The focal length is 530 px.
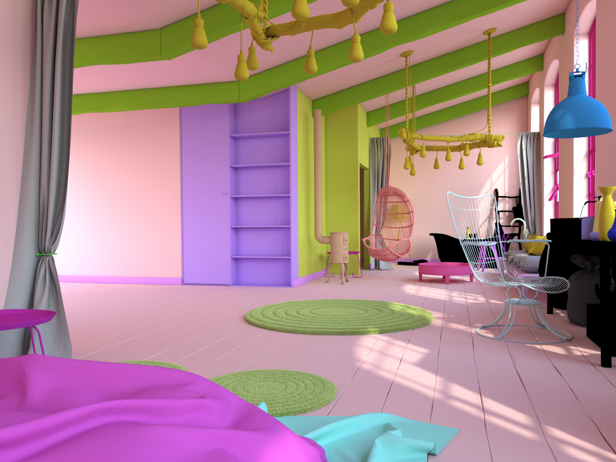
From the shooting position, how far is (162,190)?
8.57m

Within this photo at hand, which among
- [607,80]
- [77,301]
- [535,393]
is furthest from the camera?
[77,301]

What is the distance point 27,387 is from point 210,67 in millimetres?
5612

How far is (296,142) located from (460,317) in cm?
403

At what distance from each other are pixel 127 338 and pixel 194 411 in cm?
302

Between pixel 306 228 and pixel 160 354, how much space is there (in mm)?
5057

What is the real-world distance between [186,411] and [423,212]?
38.3 ft

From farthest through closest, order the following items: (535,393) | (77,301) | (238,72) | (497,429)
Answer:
1. (77,301)
2. (238,72)
3. (535,393)
4. (497,429)

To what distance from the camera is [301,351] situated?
13.1 feet

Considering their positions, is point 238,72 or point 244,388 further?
point 238,72

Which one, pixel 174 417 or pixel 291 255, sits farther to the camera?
pixel 291 255

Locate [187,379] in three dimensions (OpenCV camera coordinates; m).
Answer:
(-0.42, 0.50, 1.88)

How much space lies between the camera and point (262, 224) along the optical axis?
8.38 meters

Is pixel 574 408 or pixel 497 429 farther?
pixel 574 408

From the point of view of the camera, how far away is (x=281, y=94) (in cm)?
825

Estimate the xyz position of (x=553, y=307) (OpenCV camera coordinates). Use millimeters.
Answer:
(2744, 788, 5956)

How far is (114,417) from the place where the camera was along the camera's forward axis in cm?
153

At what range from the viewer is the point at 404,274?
10093 mm

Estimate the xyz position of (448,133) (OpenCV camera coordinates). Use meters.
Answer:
(3.33, -2.45, 12.63)

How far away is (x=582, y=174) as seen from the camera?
7.50 m

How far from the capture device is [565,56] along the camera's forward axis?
26.3ft

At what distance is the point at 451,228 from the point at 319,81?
19.4 ft

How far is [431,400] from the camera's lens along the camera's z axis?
286 centimetres
